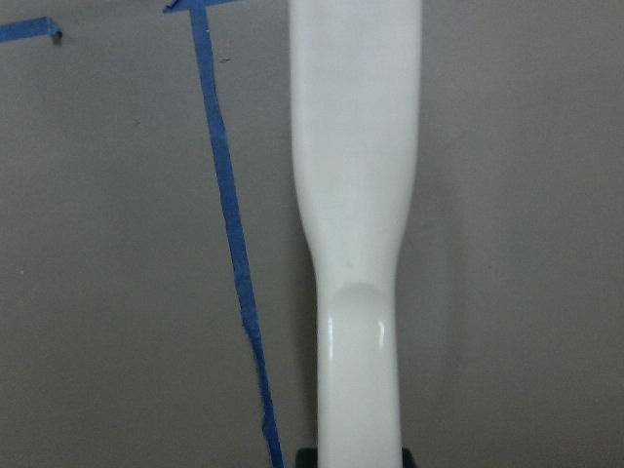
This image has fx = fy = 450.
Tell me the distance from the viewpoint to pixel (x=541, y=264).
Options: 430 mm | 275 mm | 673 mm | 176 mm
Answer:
275 mm
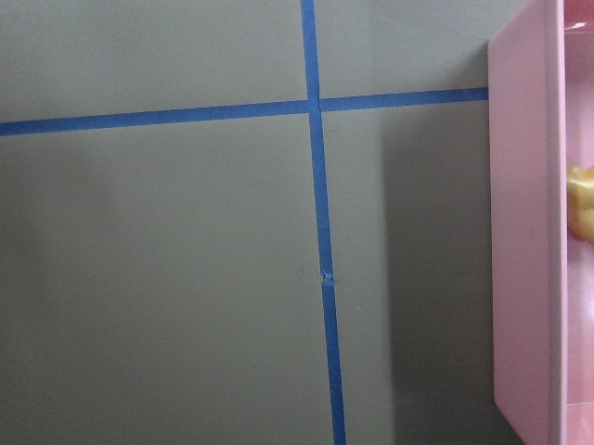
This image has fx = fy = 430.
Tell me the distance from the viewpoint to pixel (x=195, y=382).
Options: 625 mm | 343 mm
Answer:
343 mm
